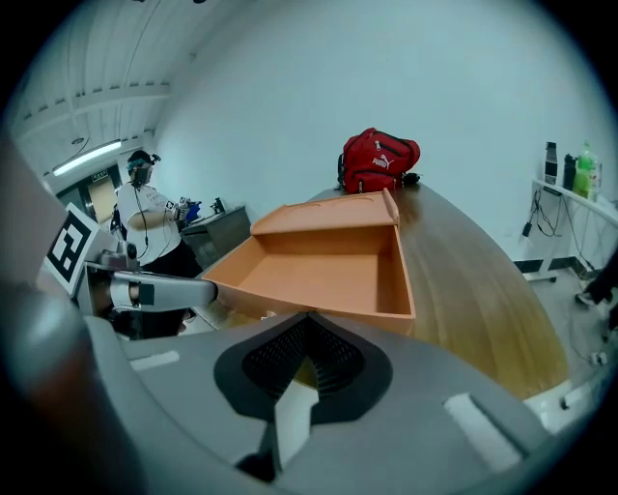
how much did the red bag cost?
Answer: can't tell from the photo
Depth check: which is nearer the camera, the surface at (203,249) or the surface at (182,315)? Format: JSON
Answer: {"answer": "surface at (182,315)"}
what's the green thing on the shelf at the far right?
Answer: a green bottle
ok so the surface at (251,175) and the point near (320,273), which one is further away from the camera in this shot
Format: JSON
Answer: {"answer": "surface at (251,175)"}
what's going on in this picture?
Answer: a gripper is pointed toward an open orange box on a wooden table, with a red backpack behind it and a person standing off to the left.
